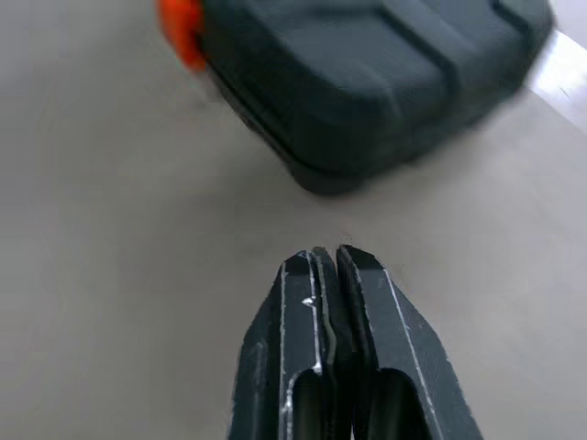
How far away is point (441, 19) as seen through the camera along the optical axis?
0.160 meters

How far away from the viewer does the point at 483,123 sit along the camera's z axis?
0.678ft

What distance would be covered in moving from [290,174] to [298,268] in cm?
11.8

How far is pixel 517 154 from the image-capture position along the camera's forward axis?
0.197 metres

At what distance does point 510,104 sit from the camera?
21.1cm

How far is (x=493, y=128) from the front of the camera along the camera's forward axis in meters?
0.205

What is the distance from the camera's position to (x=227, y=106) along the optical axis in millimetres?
207

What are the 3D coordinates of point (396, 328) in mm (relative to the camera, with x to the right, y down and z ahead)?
(18, 18, 62)

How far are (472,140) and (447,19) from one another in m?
0.070

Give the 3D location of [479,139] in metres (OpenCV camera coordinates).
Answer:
(0.107, -0.046, 0.202)

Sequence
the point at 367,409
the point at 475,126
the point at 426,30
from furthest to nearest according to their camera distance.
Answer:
the point at 475,126, the point at 426,30, the point at 367,409

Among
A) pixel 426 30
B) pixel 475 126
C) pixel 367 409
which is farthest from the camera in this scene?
pixel 475 126

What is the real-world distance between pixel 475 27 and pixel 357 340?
163mm

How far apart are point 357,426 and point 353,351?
14 millimetres

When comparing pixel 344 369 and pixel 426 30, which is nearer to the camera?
pixel 344 369

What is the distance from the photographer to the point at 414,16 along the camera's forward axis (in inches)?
6.24

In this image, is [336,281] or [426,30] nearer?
[336,281]

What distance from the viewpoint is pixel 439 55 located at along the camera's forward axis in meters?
0.151

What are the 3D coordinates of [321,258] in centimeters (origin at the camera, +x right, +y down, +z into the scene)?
(0.7, 0.8, 8.2)

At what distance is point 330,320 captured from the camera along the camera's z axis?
6.6 centimetres

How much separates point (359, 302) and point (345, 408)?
18 mm

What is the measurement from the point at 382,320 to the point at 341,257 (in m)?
0.023

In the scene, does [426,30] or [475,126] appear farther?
[475,126]
